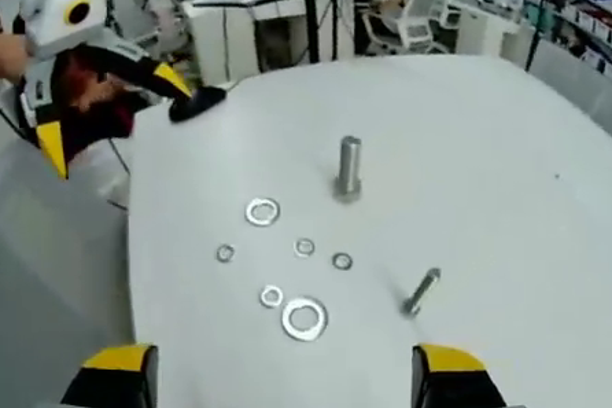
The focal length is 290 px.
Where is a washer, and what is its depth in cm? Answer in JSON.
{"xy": [305, 335], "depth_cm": 20.5}
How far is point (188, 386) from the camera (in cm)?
18.5
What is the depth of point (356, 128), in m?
0.374
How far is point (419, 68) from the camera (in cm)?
53.3
